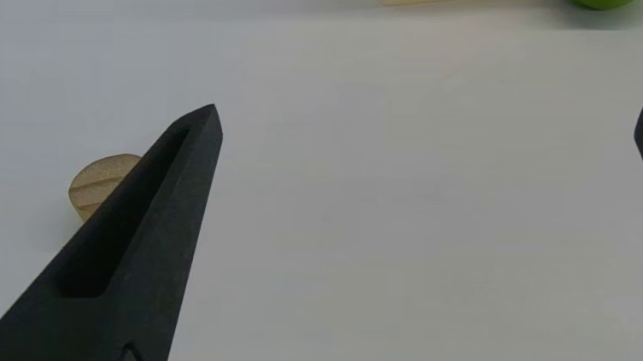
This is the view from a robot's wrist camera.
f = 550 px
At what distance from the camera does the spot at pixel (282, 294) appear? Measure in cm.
I'd estimate 20.9 cm.
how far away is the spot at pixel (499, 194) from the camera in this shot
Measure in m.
About 0.231 m.
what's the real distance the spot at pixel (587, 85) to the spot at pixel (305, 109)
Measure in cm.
My estimate is 15.1 cm.
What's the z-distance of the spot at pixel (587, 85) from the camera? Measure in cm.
Roughly 27.8 cm.
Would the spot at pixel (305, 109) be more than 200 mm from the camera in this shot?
yes
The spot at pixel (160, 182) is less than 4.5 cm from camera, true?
no
